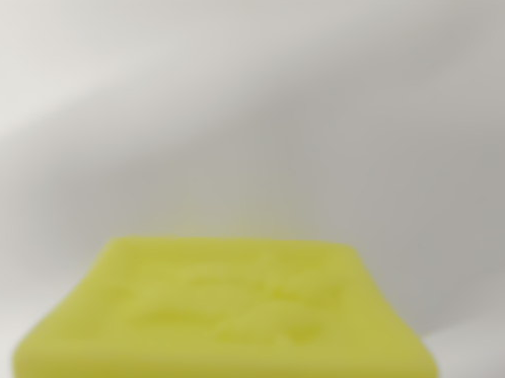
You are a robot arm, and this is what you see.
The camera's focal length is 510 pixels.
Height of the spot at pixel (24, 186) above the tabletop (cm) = 0
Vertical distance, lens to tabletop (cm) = 13
